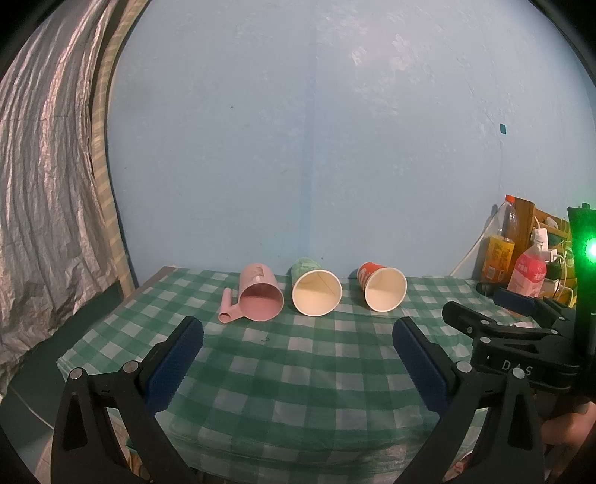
Operator: What's the camera's distance to point column 242, row 78 (inches)? Roughly is fine.
Robot: Point column 242, row 78 lies at roughly 15 inches from the camera.
Operator: Could you estimate how far point column 199, row 107 is from the camera (inches)? Roughly is fine.
Robot: The distance from the camera to point column 199, row 107 is 16 inches.
Operator: Estimate how far from the lens point column 121, row 226 is. Use inches. Roughly is fine.
Robot: Point column 121, row 226 has a depth from the camera of 20 inches.
Operator: which one closer to camera, point column 332, row 364 or point column 302, row 167?
Robot: Of the two, point column 332, row 364 and point column 302, row 167, the one nearest the camera is point column 332, row 364.
Operator: In terms of depth, which comes first from the camera: point column 392, row 395 or point column 124, row 284?
Robot: The nearer to the camera, of point column 392, row 395 and point column 124, row 284, is point column 392, row 395.
Operator: dist point column 124, row 284 to point column 392, row 395 (inches)? Roughly is fine.
Robot: Point column 124, row 284 and point column 392, row 395 are 25 inches apart.
Operator: How far is point column 199, row 107 away from point column 302, row 167 (inches)? Roughly is fine.
Robot: Point column 199, row 107 and point column 302, row 167 sit about 11 inches from each other.
